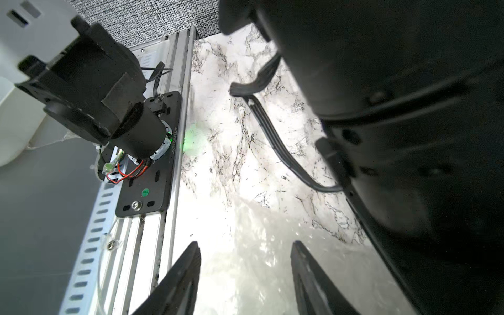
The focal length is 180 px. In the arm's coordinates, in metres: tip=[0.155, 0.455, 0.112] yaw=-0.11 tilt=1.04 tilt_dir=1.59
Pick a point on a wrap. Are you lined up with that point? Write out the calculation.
Wrap: pixel (262, 262)
Where the gripper would land if lowered straight down: (267, 263)
Gap right in the picture: about -0.005 m
Gap up in the picture: about 0.001 m
Picture right, in the arm's axes = (cos(yaw), sin(yaw)) = (cos(-0.11), sin(-0.11)) = (0.994, -0.110)
Picture up, in the arm's axes = (-sin(yaw), cos(yaw)) = (0.110, 0.994)
Move = gap right * picture right + gap up * picture up = -0.005 * (0.994, -0.110) + 0.001 * (0.110, 0.994) = (-0.005, 0.002) m
Goal = tip + move = (0.155, 0.455) + (-0.005, 0.002) = (0.150, 0.457) m
Length of the move = sqrt((-0.005)^2 + 0.002^2) = 0.005 m
Lined up (within 0.02 m)? 0.005 < 0.02, so yes
